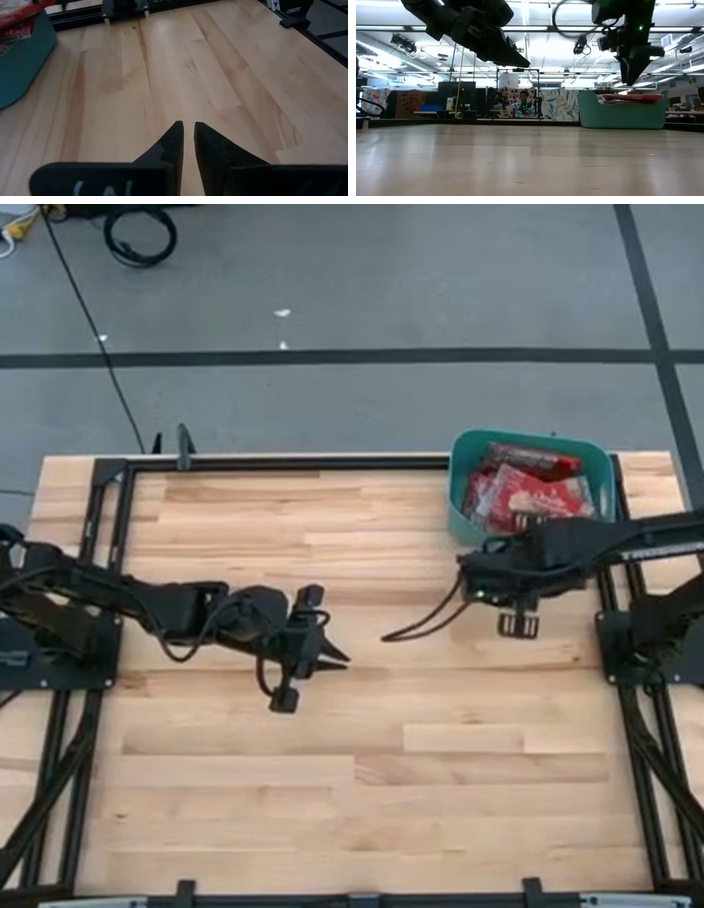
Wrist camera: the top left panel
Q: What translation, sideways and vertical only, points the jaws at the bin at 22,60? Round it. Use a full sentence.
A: The planar move that aligns the end effector with the bin at 22,60 is 28 centimetres left and 2 centimetres up.
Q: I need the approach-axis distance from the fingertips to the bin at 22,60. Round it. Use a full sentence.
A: Along the tool axis, the bin at 22,60 sits beyond the tool tip by 22 centimetres.
